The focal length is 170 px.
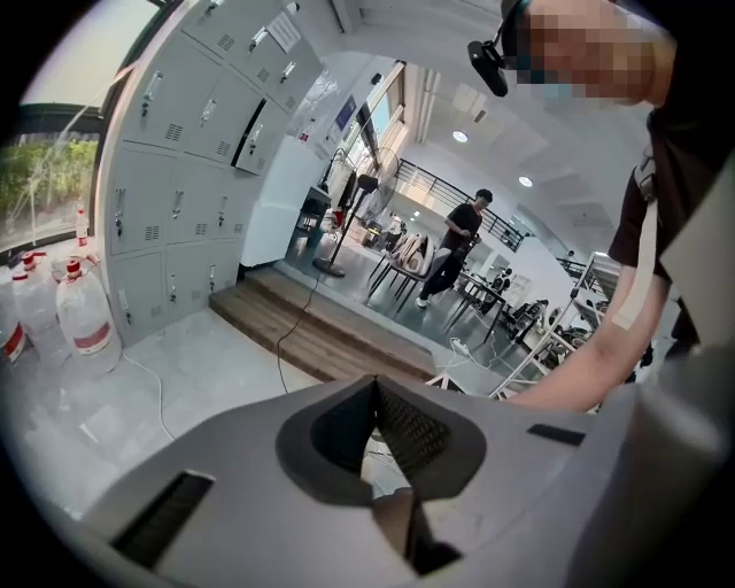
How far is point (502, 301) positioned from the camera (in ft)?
7.240

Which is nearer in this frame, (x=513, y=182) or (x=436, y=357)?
(x=436, y=357)

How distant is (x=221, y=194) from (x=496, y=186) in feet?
26.044

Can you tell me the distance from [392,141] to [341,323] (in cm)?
644.6

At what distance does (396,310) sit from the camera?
6.077 ft

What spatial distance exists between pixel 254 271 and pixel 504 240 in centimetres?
766.6

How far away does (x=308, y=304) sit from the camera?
1339 millimetres

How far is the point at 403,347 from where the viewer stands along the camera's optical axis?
1434 mm

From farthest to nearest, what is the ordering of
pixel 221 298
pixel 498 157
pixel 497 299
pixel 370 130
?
pixel 498 157
pixel 370 130
pixel 497 299
pixel 221 298

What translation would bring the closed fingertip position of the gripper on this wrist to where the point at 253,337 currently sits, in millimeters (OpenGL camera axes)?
(-793, -262, -879)

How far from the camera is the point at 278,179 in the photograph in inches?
40.71

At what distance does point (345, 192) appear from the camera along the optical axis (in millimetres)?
2813

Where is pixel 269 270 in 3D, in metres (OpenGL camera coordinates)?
(-0.982, 0.180, -1.503)

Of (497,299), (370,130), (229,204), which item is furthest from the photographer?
(370,130)

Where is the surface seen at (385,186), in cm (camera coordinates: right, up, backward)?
(44.6, 358.5, -551.4)

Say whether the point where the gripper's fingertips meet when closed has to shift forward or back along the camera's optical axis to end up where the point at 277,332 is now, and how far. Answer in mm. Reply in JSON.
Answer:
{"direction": "forward", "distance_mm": 944}

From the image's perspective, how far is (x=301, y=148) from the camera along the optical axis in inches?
40.64

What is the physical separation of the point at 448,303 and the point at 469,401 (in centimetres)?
363.1

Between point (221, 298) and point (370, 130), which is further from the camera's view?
point (370, 130)

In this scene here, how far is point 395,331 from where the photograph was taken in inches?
62.66

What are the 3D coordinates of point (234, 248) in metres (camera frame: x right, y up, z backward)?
(-0.994, 0.294, -1.043)

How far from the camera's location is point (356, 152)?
331.8 cm

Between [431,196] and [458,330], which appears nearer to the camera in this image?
[458,330]

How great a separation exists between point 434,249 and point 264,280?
1630mm

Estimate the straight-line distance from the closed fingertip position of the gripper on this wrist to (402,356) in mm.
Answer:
1320

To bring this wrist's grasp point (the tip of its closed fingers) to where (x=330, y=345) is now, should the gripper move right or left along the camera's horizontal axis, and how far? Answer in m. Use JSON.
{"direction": "left", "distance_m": 0.314}

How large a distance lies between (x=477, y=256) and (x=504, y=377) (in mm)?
5837
